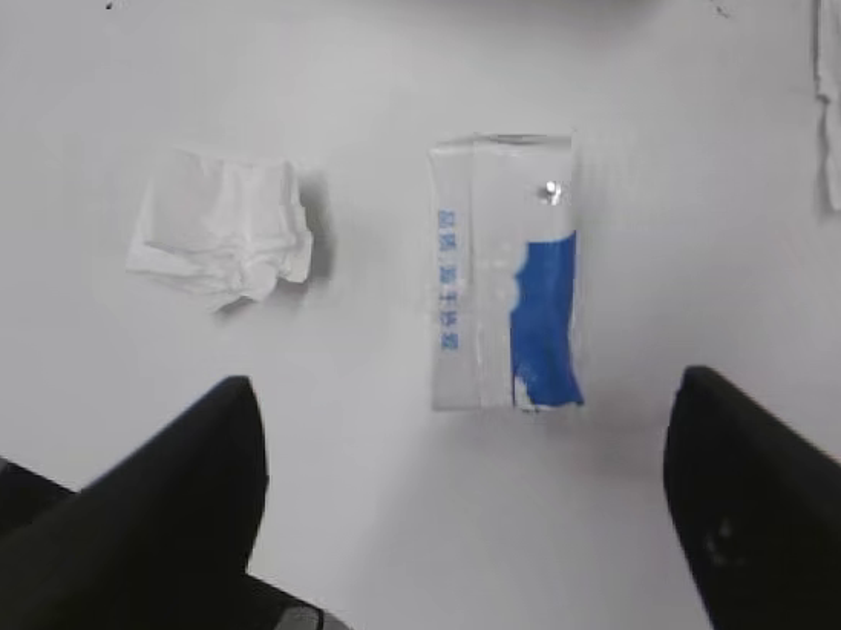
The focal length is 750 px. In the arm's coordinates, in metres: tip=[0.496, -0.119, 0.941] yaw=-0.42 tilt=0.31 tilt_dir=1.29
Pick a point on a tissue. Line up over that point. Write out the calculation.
Tissue: at (222, 230)
Going straight down, the gripper lands at: (474, 364)
Gap right in the image ≈ -0.084 m
Gap up in the image ≈ 0.026 m
Image right, in the arm's axes = (cos(yaw), sin(yaw)) = (cos(-0.42), sin(-0.42)) = (0.913, -0.408)
Image up, in the arm's axes = (-sin(yaw), cos(yaw)) = (0.408, 0.913)
Move = gap right × image right + gap up × image up = -0.084 × (0.913, -0.408) + 0.026 × (0.408, 0.913) = (-0.066, 0.058) m
New position = tip + move = (0.496, -0.119) + (-0.066, 0.058) = (0.430, -0.061) m
Distance to move = √((-0.066)² + 0.058²) = 0.088 m
Already lined up (within 0.02 m)? 0.088 ≥ 0.02, so no
